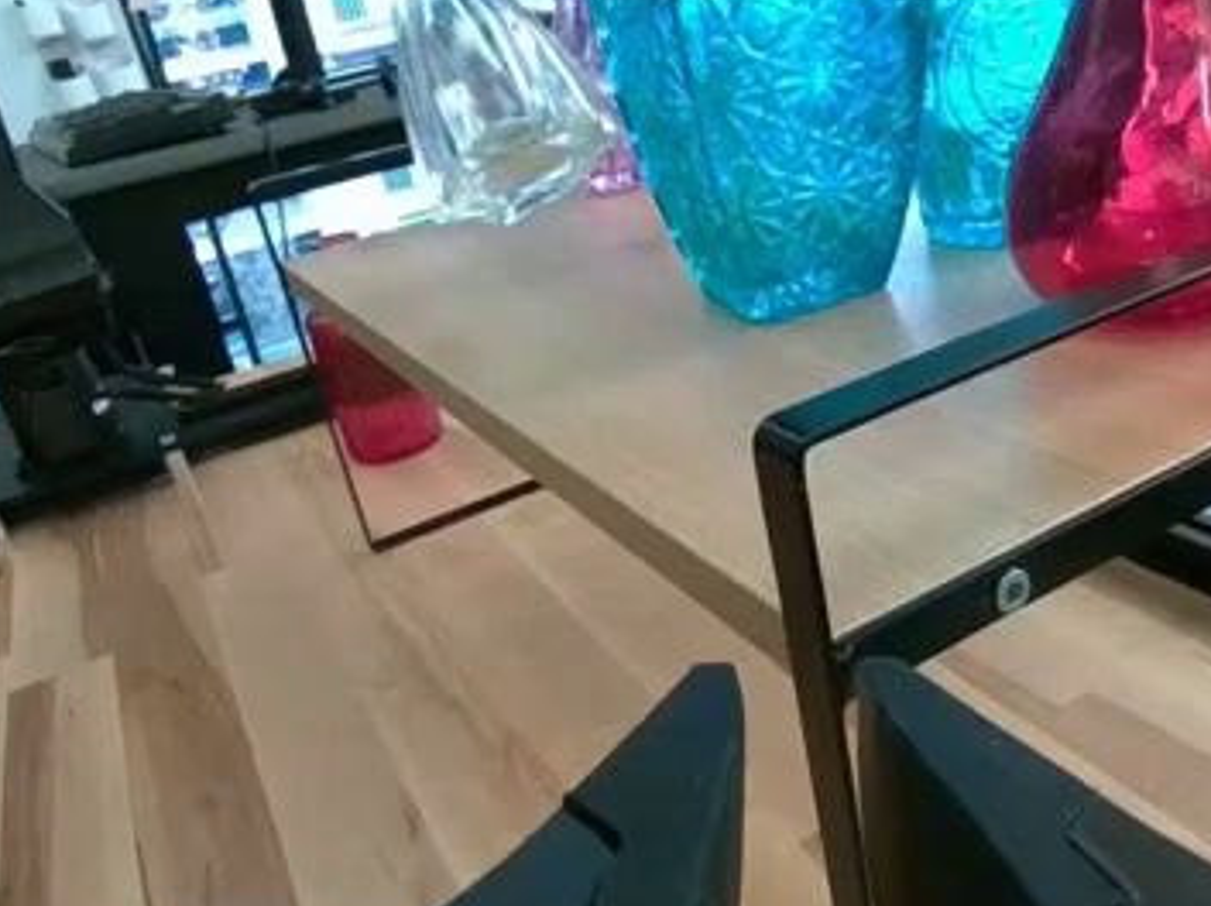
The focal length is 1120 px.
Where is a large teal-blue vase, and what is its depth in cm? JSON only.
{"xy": [759, 1], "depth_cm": 25.6}
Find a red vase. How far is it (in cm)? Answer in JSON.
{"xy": [1178, 142], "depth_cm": 22.7}
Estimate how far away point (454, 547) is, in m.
0.544
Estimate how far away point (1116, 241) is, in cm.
23.7
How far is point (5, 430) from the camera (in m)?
0.718
